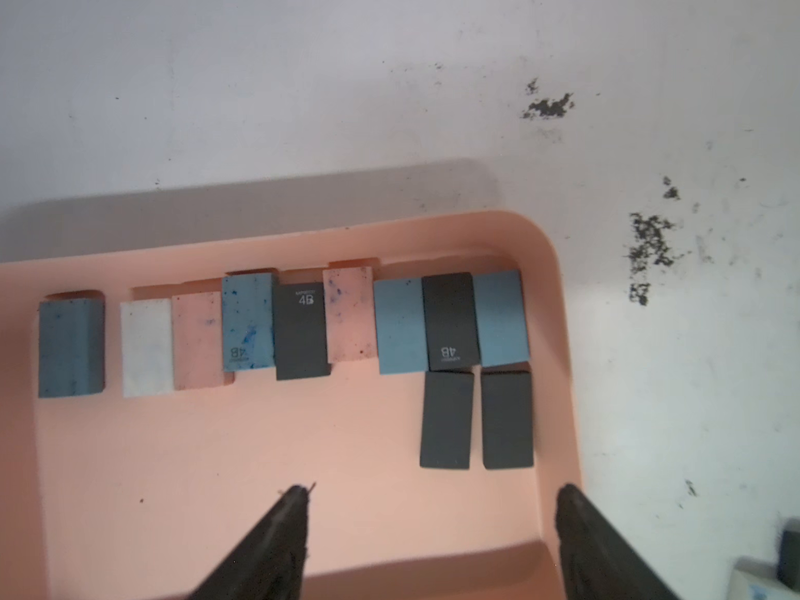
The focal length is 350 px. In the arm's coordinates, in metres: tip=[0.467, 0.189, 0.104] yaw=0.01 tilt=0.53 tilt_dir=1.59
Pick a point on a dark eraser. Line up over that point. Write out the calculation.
Dark eraser: pixel (448, 400)
Spot straight below the gripper: (436, 426)
Gap right in the picture ≈ 0.006 m
Gap up in the picture ≈ 0.012 m
Picture right, in the arm's axes = (cos(yaw), sin(yaw)) = (cos(0.01), sin(0.01)) = (1.000, 0.010)
Picture up, in the arm's axes = (-sin(yaw), cos(yaw)) = (-0.010, 1.000)
Move = gap right * picture right + gap up * picture up = 0.006 * (1.000, 0.010) + 0.012 * (-0.010, 1.000) = (0.006, 0.012) m
Goal = tip + move = (0.467, 0.189) + (0.006, 0.012) = (0.473, 0.201) m
Length of the move = sqrt(0.006^2 + 0.012^2) = 0.013 m
Lined up already (within 0.02 m)? 0.013 < 0.02, so yes
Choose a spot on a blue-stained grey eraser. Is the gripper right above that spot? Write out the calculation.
Blue-stained grey eraser: pixel (72, 320)
Spot straight below the gripper: (436, 426)
Gap right in the picture ≈ -0.177 m
Gap up in the picture ≈ 0.048 m
Picture right, in the arm's axes = (cos(yaw), sin(yaw)) = (cos(0.01), sin(0.01)) = (1.000, 0.010)
Picture up, in the arm's axes = (-sin(yaw), cos(yaw)) = (-0.010, 1.000)
Move = gap right * picture right + gap up * picture up = -0.177 * (1.000, 0.010) + 0.048 * (-0.010, 1.000) = (-0.177, 0.046) m
Goal = tip + move = (0.467, 0.189) + (-0.177, 0.046) = (0.290, 0.235) m
Length of the move = sqrt((-0.177)^2 + 0.046^2) = 0.183 m
Lined up (within 0.02 m)? 0.183 >= 0.02, so no
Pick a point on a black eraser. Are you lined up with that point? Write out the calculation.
Black eraser: pixel (448, 290)
Spot straight below the gripper: (436, 426)
Gap right in the picture ≈ 0.006 m
Gap up in the picture ≈ 0.063 m
Picture right, in the arm's axes = (cos(yaw), sin(yaw)) = (cos(0.01), sin(0.01)) = (1.000, 0.010)
Picture up, in the arm's axes = (-sin(yaw), cos(yaw)) = (-0.010, 1.000)
Move = gap right * picture right + gap up * picture up = 0.006 * (1.000, 0.010) + 0.063 * (-0.010, 1.000) = (0.005, 0.063) m
Goal = tip + move = (0.467, 0.189) + (0.005, 0.063) = (0.472, 0.252) m
Length of the move = sqrt(0.005^2 + 0.063^2) = 0.063 m
Lined up (within 0.02 m)? 0.063 >= 0.02, so no
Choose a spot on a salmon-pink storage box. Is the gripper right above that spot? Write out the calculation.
Salmon-pink storage box: pixel (107, 493)
Spot straight below the gripper: (436, 426)
Gap right in the picture ≈ -0.166 m
Gap up in the picture ≈ -0.033 m
Picture right, in the arm's axes = (cos(yaw), sin(yaw)) = (cos(0.01), sin(0.01)) = (1.000, 0.010)
Picture up, in the arm's axes = (-sin(yaw), cos(yaw)) = (-0.010, 1.000)
Move = gap right * picture right + gap up * picture up = -0.166 * (1.000, 0.010) + (-0.033) * (-0.010, 1.000) = (-0.166, -0.035) m
Goal = tip + move = (0.467, 0.189) + (-0.166, -0.035) = (0.301, 0.154) m
Length of the move = sqrt((-0.166)^2 + (-0.035)^2) = 0.170 m
Lined up (within 0.02 m)? 0.170 >= 0.02, so no
